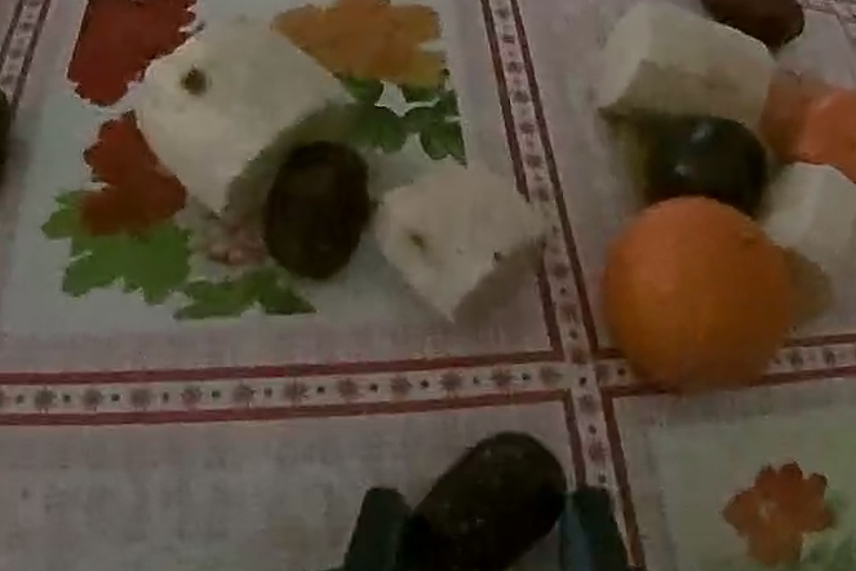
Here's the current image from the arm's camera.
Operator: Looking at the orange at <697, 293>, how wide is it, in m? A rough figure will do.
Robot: ~0.03 meters
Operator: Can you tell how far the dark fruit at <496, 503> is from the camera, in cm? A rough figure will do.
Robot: ~12 centimeters
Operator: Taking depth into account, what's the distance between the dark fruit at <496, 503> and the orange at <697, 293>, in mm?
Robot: ~48 millimeters
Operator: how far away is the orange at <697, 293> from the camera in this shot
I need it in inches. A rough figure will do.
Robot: ~5 inches
